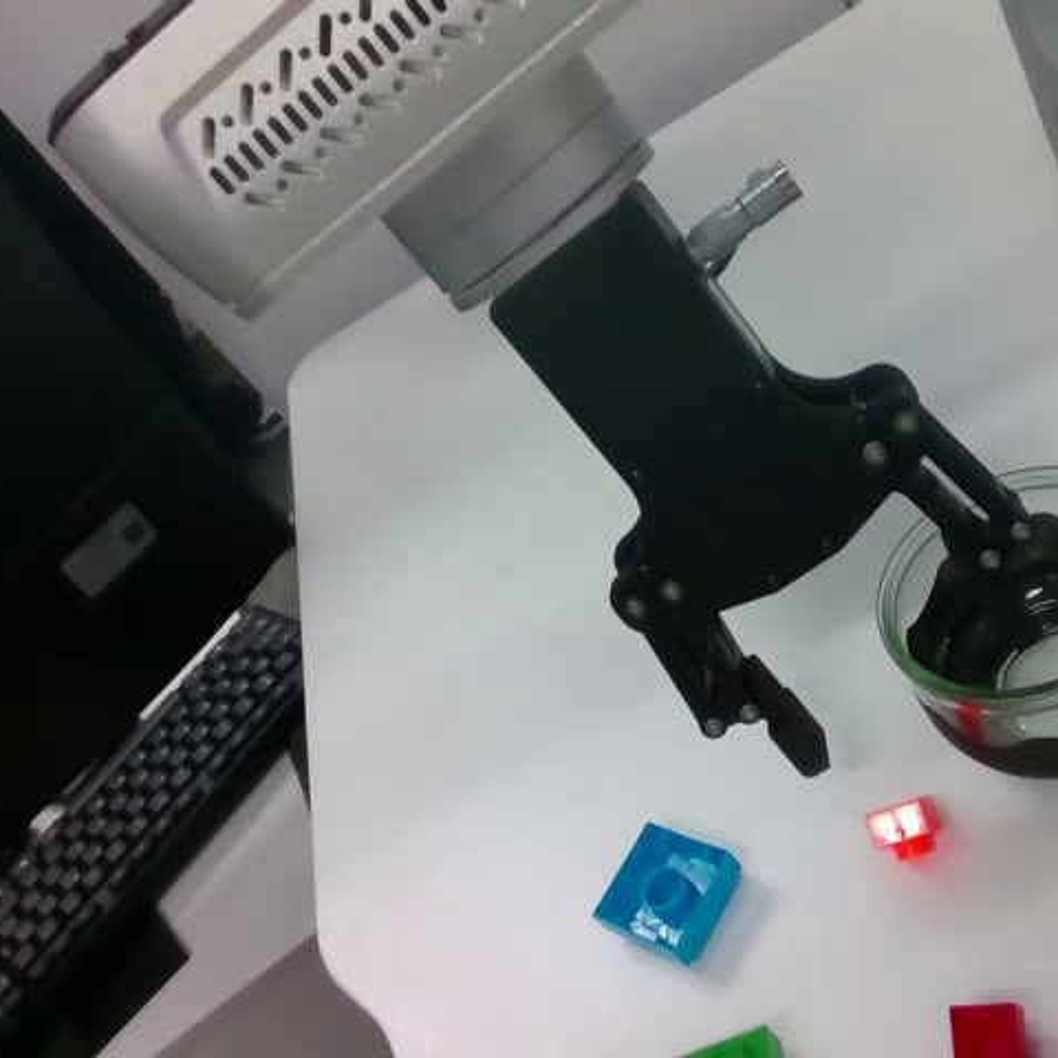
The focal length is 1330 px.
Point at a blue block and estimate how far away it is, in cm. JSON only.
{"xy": [664, 902], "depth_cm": 37.0}
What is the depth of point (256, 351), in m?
0.79
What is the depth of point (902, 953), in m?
0.34
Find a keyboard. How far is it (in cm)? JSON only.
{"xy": [203, 743], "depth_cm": 83.1}
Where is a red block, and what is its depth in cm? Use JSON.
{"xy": [997, 1026], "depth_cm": 30.1}
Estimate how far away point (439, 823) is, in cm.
44.7
